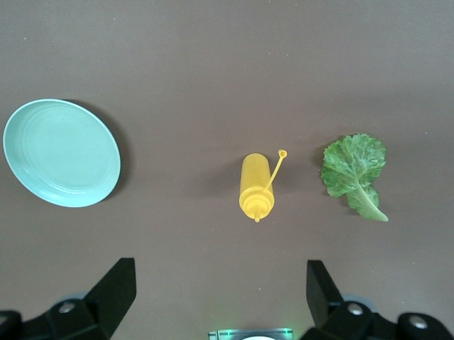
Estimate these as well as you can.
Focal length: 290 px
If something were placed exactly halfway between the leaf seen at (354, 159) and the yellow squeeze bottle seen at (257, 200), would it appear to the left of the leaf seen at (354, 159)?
yes

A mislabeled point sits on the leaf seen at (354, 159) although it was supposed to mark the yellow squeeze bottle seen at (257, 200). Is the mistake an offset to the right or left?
right

